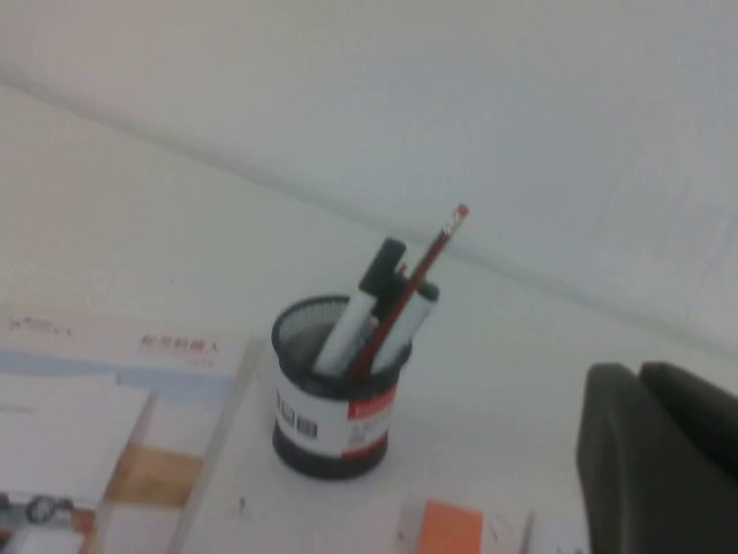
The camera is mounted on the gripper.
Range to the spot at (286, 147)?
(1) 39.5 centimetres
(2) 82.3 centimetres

(2) 82.3 centimetres

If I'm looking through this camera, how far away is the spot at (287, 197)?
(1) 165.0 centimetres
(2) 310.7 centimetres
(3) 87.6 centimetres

(3) 87.6 centimetres

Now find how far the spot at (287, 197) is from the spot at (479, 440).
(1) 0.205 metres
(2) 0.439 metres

(2) 0.439 metres

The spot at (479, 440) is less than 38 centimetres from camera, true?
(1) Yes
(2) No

(2) No

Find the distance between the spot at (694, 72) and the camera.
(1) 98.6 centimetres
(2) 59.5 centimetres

(2) 59.5 centimetres

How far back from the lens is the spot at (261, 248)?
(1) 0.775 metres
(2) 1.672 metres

(1) 0.775 metres

